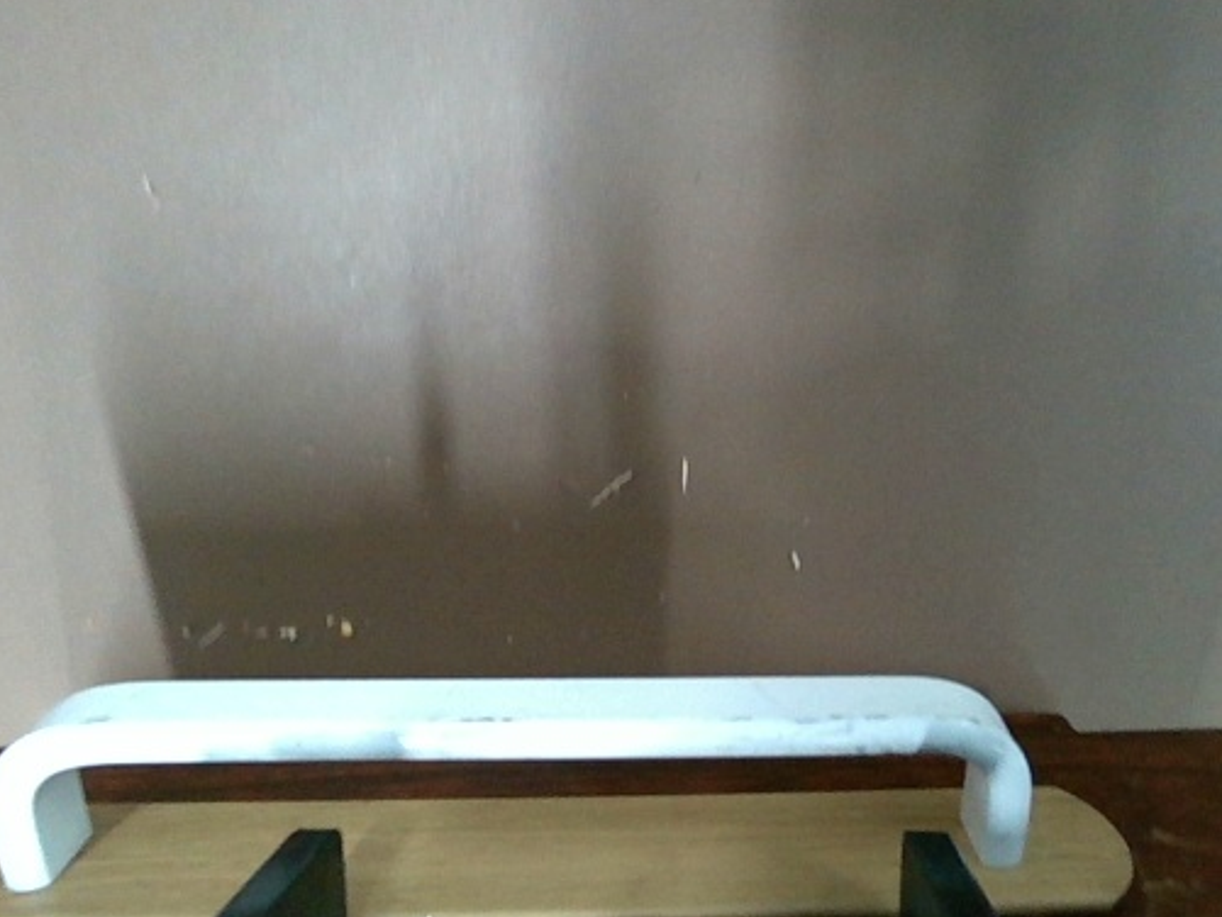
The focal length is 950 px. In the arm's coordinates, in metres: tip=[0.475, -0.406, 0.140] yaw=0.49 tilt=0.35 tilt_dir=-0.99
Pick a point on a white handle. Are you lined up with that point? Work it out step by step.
White handle: at (506, 725)
Where the gripper would land: (633, 501)
Gap right in the image: about -0.019 m
Gap up in the image: about 0.024 m (as if seen from straight overhead; perspective puts the point's pixel below the landing spot)
Image right, in the arm's axes = (cos(yaw), sin(yaw)) = (cos(0.49), sin(0.49)) = (0.882, 0.471)
Image up, in the arm's axes = (-sin(yaw), cos(yaw)) = (-0.471, 0.882)
Move = gap right * image right + gap up * image up = -0.019 * (0.882, 0.471) + 0.024 * (-0.471, 0.882) = (-0.028, 0.012) m
Goal = tip + move = (0.475, -0.406) + (-0.028, 0.012) = (0.447, -0.394) m
Length of the move = sqrt((-0.028)^2 + 0.012^2) = 0.030 m
Lined up (within 0.02 m)? 0.030 >= 0.02, so no
